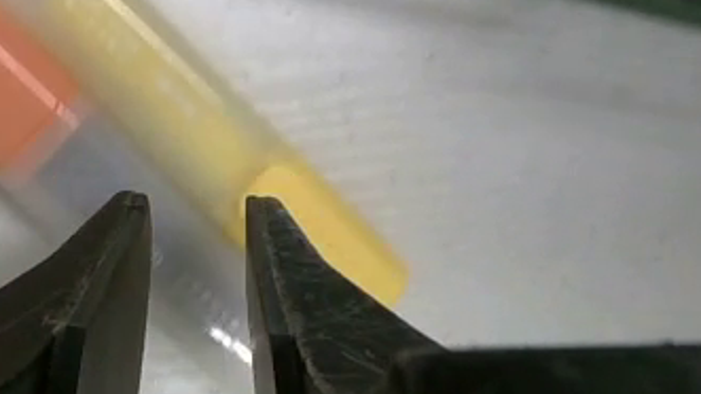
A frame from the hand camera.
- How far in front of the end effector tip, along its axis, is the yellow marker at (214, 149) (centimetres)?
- about 2.2 cm
